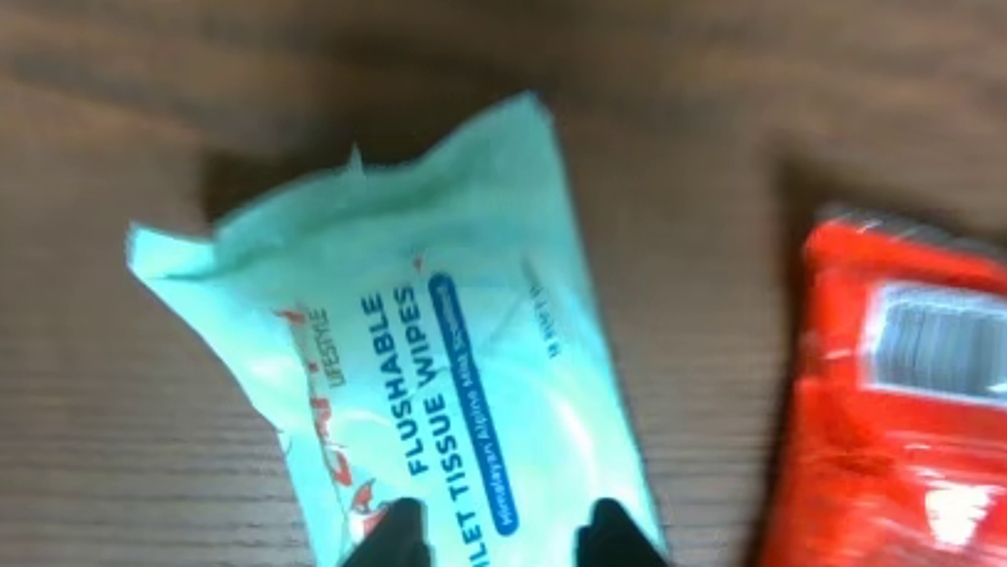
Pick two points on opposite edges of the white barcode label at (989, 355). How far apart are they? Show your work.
True size ≈ 2.1 cm
Edge pixels: (982, 405), (998, 297)
Size in the image = √((998 − 982)² + (405 − 297)²) = 109 px
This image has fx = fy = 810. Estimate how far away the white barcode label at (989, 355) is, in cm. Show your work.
Distance from the camera = focal length × true size / size in the image = 810 × 2.1 / 109 = 15.6 cm
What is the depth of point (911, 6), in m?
0.177
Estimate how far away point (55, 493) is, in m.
0.170
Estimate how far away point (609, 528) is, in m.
0.082
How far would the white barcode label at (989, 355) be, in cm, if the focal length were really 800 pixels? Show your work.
Distance from the camera = focal length × true size / size in the image = 800 × 2.1 / 109 = 15.4 cm
